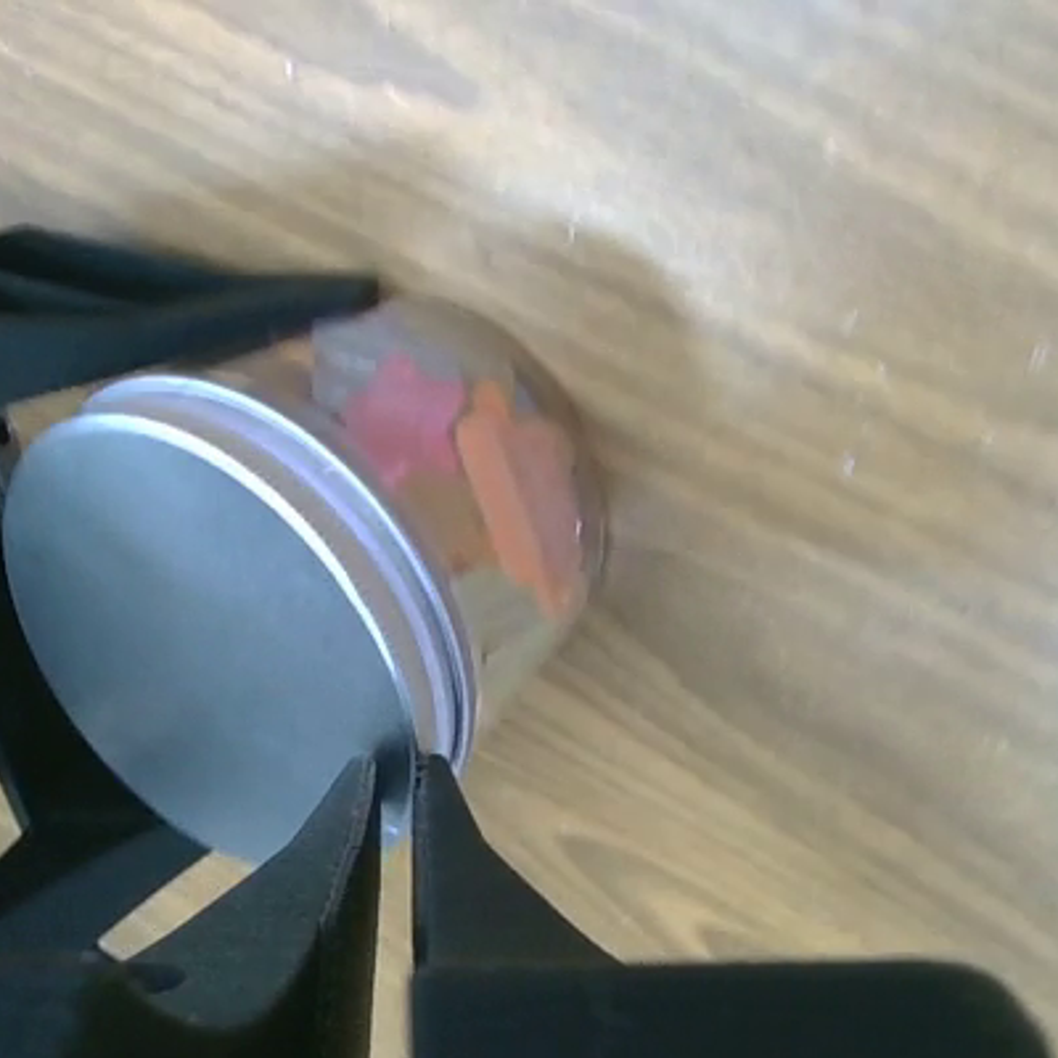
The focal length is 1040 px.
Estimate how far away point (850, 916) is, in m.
0.20
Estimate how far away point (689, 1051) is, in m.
0.03
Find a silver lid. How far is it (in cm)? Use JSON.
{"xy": [239, 628], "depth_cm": 14.9}
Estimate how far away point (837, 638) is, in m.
0.18
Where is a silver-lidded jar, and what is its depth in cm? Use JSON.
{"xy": [300, 556], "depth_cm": 13.5}
